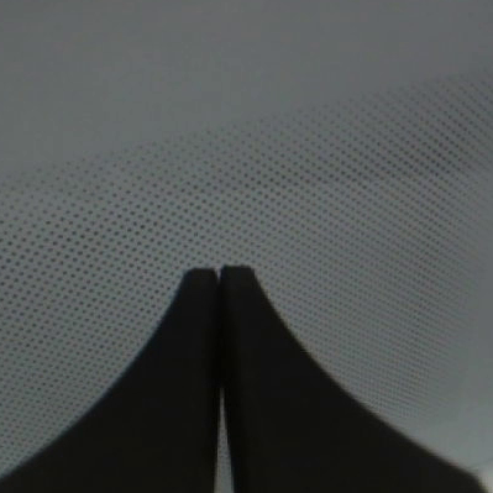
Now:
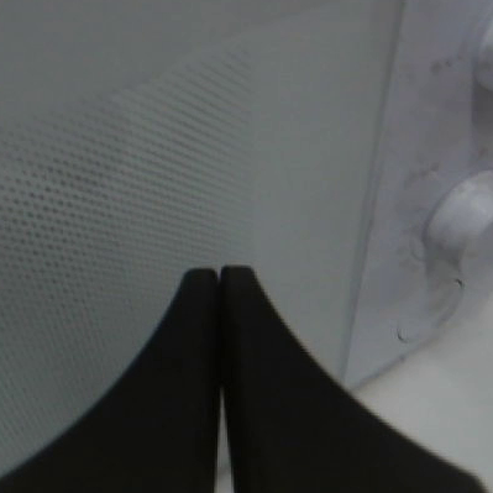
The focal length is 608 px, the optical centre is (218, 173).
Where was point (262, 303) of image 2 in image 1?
on the gripper
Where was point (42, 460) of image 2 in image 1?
on the gripper
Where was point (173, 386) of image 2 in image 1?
on the gripper
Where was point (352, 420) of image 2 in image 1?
on the gripper
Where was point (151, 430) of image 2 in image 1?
on the gripper
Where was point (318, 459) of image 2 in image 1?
on the gripper
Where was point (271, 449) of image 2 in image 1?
on the gripper
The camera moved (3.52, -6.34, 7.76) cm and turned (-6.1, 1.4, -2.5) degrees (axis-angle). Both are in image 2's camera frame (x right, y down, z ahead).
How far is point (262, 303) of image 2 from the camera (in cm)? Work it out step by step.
Match in image 1: it moves with the camera, so can't triangulate
Depth ~ 10.2 cm
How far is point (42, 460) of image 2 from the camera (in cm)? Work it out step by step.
Match in image 1: it moves with the camera, so can't triangulate
Depth ~ 6.3 cm
